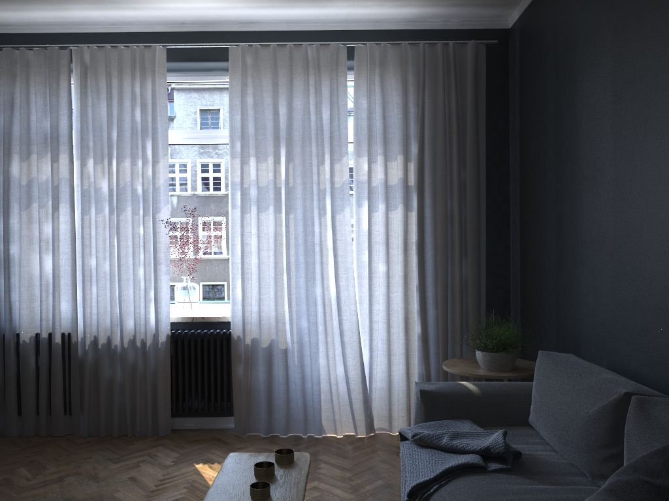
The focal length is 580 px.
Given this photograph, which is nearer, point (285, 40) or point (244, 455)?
point (244, 455)

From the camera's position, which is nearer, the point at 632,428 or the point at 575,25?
the point at 632,428

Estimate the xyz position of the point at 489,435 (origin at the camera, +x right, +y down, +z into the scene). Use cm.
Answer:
(68, 77, 254)

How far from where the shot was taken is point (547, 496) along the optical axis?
2.06 metres

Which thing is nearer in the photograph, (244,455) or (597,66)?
(244,455)

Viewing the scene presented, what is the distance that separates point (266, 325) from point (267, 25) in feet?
7.21

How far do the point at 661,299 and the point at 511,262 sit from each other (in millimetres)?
1961

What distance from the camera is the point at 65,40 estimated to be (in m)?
4.28

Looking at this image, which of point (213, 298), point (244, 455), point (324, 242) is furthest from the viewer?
point (213, 298)

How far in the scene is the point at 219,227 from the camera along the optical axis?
14.8 feet

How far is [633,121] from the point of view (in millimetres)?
2558

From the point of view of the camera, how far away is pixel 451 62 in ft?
13.4

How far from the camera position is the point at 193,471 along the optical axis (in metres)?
3.45

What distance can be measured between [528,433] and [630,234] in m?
1.04

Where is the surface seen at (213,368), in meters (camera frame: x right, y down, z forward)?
(-0.87, 0.79, 4.20)

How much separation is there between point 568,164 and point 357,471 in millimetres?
2153

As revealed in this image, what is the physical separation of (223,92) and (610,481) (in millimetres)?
3858

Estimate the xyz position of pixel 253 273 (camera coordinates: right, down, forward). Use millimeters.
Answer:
(-581, 95, 4138)

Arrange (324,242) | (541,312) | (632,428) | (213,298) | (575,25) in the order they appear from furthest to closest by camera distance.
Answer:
(213,298) → (324,242) → (541,312) → (575,25) → (632,428)

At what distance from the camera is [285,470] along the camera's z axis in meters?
2.02

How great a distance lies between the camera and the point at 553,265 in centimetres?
351

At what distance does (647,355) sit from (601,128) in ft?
3.70

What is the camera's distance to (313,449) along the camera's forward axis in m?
3.82
